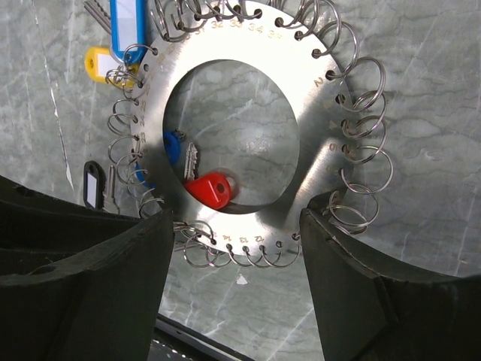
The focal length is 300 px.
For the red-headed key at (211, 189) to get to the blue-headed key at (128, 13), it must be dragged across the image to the left.
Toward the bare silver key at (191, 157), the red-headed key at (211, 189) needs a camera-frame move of 1.4 centimeters to the left, 2.0 centimeters up and 0.8 centimeters forward.
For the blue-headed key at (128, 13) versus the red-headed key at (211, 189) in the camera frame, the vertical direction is up.
